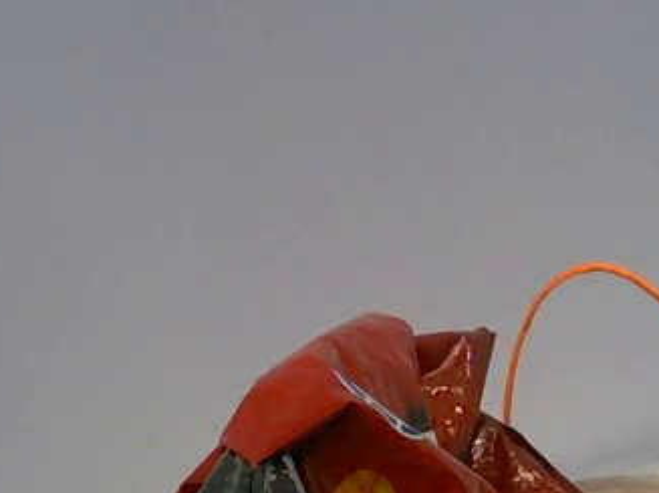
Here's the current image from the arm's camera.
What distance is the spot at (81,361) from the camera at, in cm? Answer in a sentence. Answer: Measured from the camera, the spot at (81,361) is 51.6 centimeters away.
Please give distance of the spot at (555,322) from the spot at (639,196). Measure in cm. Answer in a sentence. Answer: The distance from the spot at (555,322) to the spot at (639,196) is 10.7 centimeters.
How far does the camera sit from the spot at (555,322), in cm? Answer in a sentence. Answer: The distance between the lens and the spot at (555,322) is 58.1 centimeters.
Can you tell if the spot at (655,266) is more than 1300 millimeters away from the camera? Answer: No.
